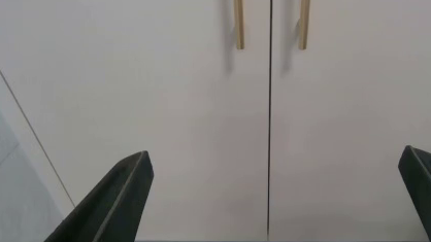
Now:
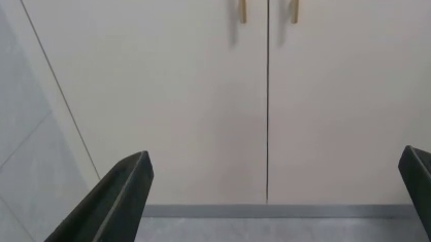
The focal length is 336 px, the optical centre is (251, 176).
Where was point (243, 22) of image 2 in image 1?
[241, 47]
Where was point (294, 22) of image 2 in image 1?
[302, 47]
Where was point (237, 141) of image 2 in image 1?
[234, 177]
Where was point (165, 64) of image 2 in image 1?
[148, 93]
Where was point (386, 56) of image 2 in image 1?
[410, 85]
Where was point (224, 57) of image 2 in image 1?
[217, 85]
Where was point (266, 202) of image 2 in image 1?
[267, 239]
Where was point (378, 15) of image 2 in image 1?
[403, 39]
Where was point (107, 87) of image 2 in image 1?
[81, 118]
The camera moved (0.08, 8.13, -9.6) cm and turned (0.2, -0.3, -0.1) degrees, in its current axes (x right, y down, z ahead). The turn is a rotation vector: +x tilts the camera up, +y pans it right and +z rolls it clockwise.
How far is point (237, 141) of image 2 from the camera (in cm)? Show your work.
In image 1: (234, 177)
Lens distortion: small
Without the rotation = (234, 177) rotated by (-0.2, 0.3, 0.1) degrees = (236, 178)
Disparity in y = 178 - 141 = 37 px
Pixels from centre = 178 - 176 = 2 px
Depth = (focal length × move down - pixels from centre × move ahead) / disparity = (336 × 8.13 - 2 × (-9.6)) / 37 = (2731.68 - (-19.2)) / 37 = 2750.88 / 37 = 74.3 cm
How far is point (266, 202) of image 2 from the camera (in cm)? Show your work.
In image 1: (267, 239)
Lens distortion: small
Without the rotation = (267, 239) rotated by (-0.2, 0.3, 0.1) degrees = (269, 240)
Disparity in y = 240 - 202 = 38 px
Pixels from centre = 240 - 176 = 64 px
Depth = (focal length × move down - pixels from centre × move ahead) / disparity = (336 × 8.13 - 64 × (-9.6)) / 38 = (2731.68 - (-614.4)) / 38 = 3346.08 / 38 = 88.1 cm
